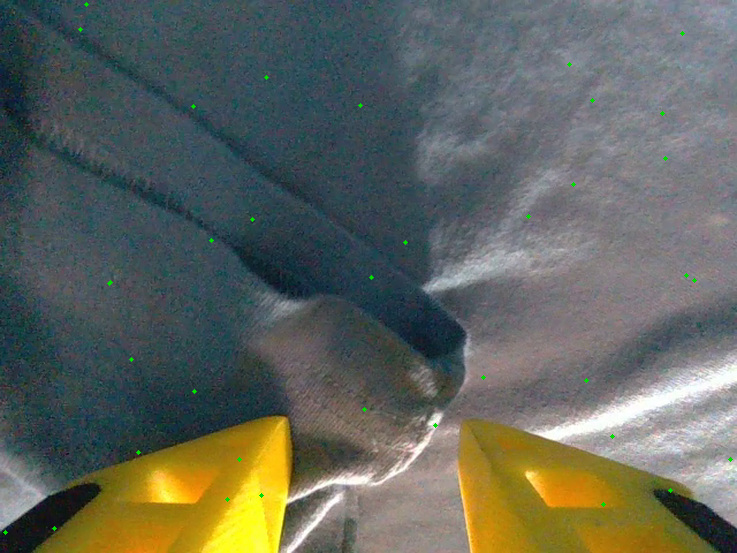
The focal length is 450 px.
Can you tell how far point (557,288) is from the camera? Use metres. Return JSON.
{"estimate_m": 0.108}
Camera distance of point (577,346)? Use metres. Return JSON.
{"estimate_m": 0.114}
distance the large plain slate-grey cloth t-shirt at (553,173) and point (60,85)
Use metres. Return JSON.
{"estimate_m": 0.098}
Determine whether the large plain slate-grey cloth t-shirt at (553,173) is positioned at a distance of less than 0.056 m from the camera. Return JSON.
{"estimate": false}
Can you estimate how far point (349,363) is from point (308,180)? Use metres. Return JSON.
{"estimate_m": 0.039}
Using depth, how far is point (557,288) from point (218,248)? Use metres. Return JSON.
{"estimate_m": 0.079}
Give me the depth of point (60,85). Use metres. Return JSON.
{"estimate_m": 0.079}
